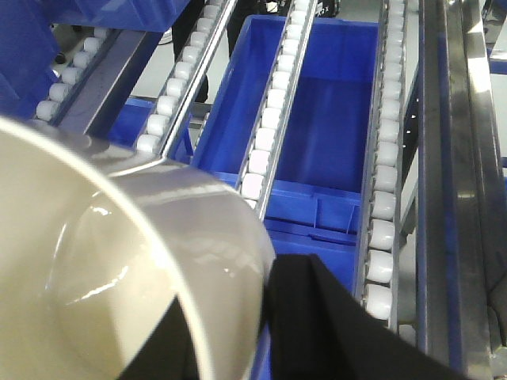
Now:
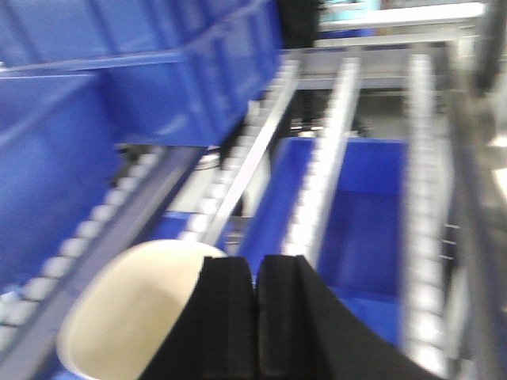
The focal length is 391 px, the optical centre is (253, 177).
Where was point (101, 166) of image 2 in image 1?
[36, 54]
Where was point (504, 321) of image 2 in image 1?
[451, 228]
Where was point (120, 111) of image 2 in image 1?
out of view
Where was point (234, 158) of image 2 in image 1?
[193, 47]
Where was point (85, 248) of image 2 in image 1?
hidden
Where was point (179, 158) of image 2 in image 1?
[130, 45]
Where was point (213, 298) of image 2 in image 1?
on the gripper
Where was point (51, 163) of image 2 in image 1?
out of view
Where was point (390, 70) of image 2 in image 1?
out of view
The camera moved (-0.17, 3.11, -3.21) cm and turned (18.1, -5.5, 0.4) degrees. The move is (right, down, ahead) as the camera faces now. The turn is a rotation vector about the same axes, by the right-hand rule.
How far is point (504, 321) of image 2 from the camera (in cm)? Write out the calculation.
Same point in image 1: (451, 228)
Lens distortion: small
With the camera's turn undone = (451, 228) rotated by (-18.1, 5.5, -0.4) degrees = (526, 370)
Shift in y = 370 - 321 = 49 px
Pixels from centre = 370 - 177 = 193 px
Depth = (focal length * move down - pixels from centre * move ahead) / shift = (391 * 3.11 - 193 * (-3.21)) / 49 = (1216.01 - (-619.53)) / 49 = 1835.54 / 49 = 37.5 cm
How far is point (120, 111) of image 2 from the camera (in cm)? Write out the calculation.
Same point in image 1: out of view, so can't triangulate
Depth ≈ 65.6 cm
